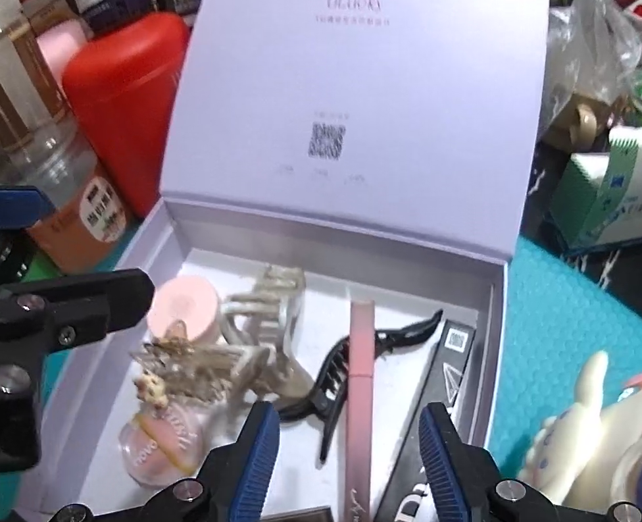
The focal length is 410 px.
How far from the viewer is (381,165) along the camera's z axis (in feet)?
0.699

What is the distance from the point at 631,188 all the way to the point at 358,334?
0.684 feet

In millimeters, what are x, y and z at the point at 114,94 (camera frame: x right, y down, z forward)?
(-137, -113, 228)

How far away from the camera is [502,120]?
19.1 centimetres

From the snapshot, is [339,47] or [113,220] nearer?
[339,47]

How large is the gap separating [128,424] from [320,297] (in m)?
0.149

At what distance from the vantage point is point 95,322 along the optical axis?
0.303ft

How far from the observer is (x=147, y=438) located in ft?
0.684

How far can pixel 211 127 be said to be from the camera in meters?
0.241

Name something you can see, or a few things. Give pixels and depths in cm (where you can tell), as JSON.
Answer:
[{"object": "open lilac box", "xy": [496, 330], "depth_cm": 18.8}, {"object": "pink tube", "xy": [360, 415], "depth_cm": 18.8}, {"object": "slim black carton", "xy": [410, 442]}, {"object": "medicine carton", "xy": [620, 183], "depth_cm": 20.8}]

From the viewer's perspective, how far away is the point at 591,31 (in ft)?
0.767

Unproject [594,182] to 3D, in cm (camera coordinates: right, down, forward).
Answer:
(17.9, -5.7, 22.2)

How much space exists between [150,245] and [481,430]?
227mm

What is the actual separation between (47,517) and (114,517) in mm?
179

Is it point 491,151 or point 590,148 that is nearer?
point 491,151

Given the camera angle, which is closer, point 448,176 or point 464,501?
point 464,501

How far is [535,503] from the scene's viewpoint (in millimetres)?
62

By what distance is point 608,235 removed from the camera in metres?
0.254
